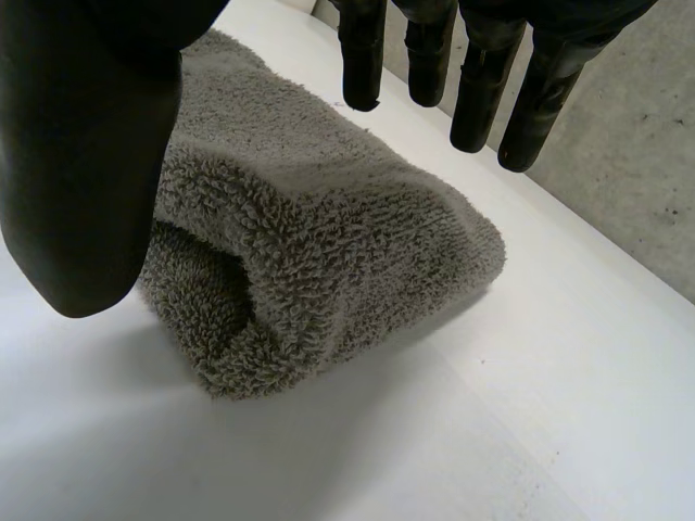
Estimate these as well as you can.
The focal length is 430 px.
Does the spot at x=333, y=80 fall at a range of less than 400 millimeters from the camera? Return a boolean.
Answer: false
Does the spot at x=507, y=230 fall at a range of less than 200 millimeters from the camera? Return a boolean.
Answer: false
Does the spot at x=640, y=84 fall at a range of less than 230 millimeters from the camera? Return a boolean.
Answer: false
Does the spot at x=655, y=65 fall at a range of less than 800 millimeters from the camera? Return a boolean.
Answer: true
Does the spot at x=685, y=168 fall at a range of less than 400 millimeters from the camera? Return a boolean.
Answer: false
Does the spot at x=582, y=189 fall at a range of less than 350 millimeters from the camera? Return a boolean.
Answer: false
